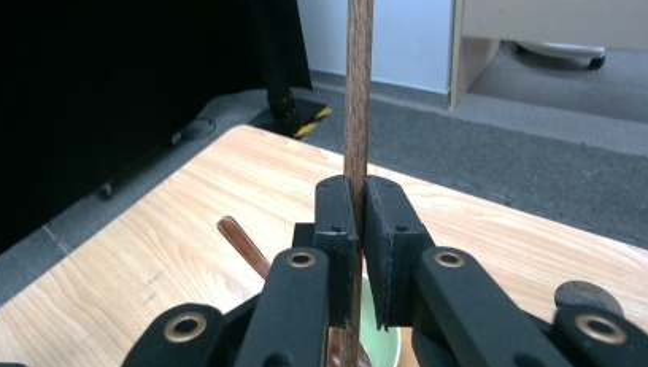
Q1. how far apart the point at 259,332 and the point at 488,80
(Unit: cm) Tell me briefly.
A1. ~183.5 centimetres

Q2. how far apart the point at 408,216 and the point at 548,119
(Unit: cm) Tell me briefly.
A2. ~156.1 centimetres

Q3. how far apart the point at 207,177 and the point at 496,221
(Unit: cm) Tell me briefly.
A3. ~40.4 centimetres

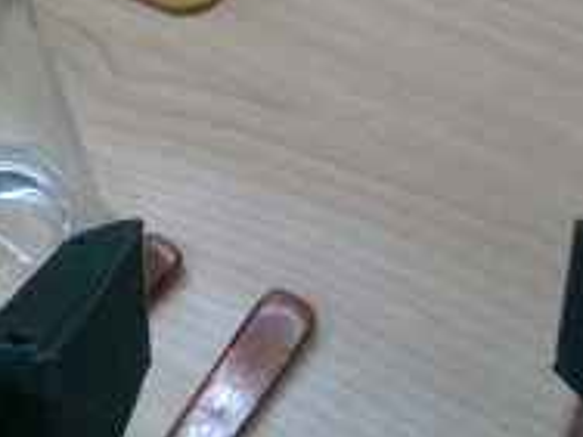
Q4. how far apart the point at 476,379 and the point at 398,100
(Unit: cm) Tell me briefly.
A4. ~9.6 centimetres

Q5. how far apart the point at 351,416 and the point at 206,326
(Unit: cm) Tell me briefly.
A5. ~4.4 centimetres

Q6. how far apart the point at 556,26 and the point at 209,44
(Unit: cm) Tell me briefly.
A6. ~12.3 centimetres

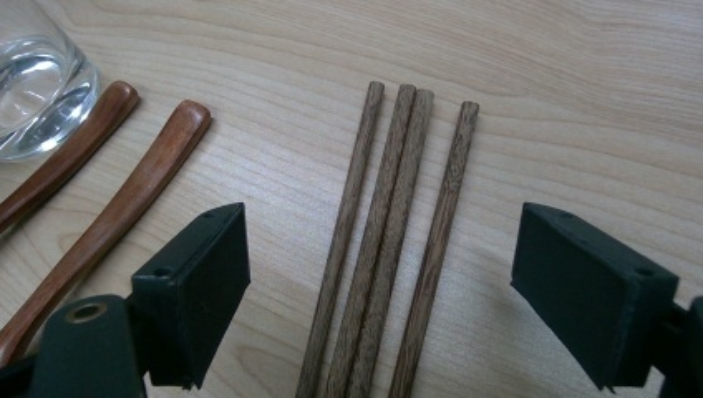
Q7. how far apart the point at 169,364 and the point at 20,340
(Unit: cm) Tell me briefly.
A7. ~9.4 centimetres

Q8. how far apart the point at 315,274 and the point at 307,48
(Unit: cm) Tell me briefly.
A8. ~10.4 centimetres

Q9. how far apart the point at 267,156 and the point at 176,315
(Unit: cm) Tell me briefly.
A9. ~9.2 centimetres

